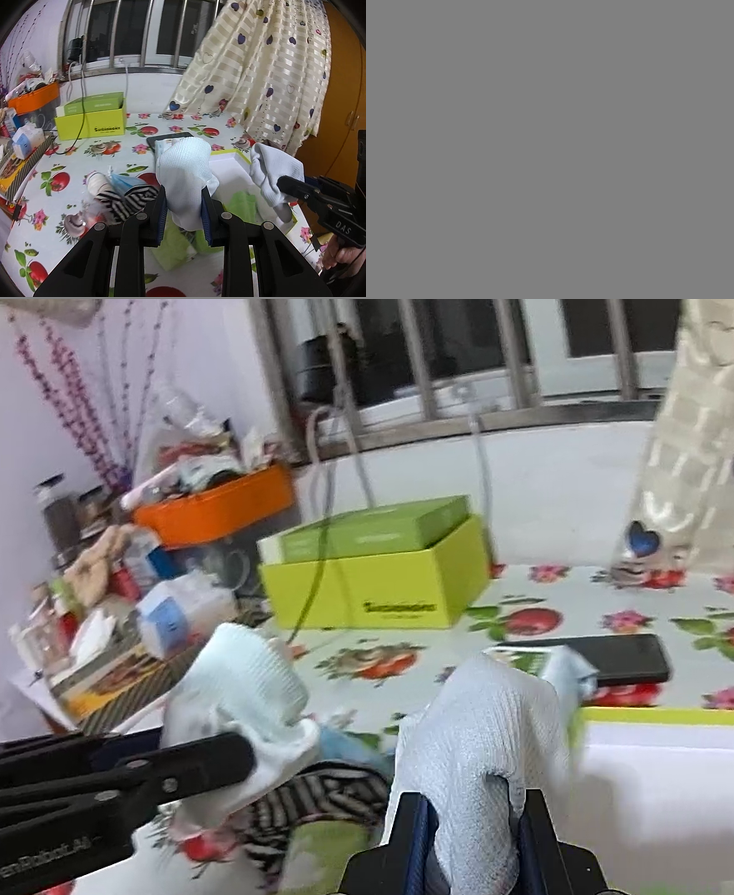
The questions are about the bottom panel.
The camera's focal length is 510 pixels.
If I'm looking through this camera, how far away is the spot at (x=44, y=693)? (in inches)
32.5 in

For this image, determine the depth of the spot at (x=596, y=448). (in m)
0.564 m

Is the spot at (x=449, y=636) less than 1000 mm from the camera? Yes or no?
Yes

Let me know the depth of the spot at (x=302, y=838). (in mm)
286 mm

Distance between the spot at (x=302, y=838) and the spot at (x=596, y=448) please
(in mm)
537 mm

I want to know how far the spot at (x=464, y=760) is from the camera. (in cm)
11.2 cm

